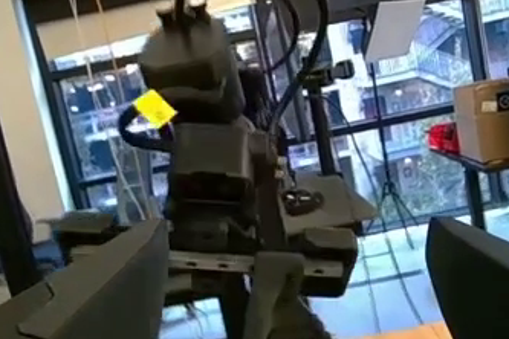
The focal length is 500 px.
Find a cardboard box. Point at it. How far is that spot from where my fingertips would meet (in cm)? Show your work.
Where the fingertips would meet: at (305, 236), depth: about 10.9 cm
Cardboard box: at (483, 98), depth: about 228.9 cm
Forward = object depth - fingertip depth = 228.9 - 10.9 = 218.0 cm
Right of the fingertips: about 104.1 cm
Down from the fingertips: about -26.8 cm
Distance = sqrt(forward^2 + right^2 + down^2) = sqrt(218.0^2 + 104.1^2 + (-26.8)^2) = 243.1 cm
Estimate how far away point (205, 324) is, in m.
2.900
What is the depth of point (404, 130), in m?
3.593
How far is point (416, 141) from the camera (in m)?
3.599
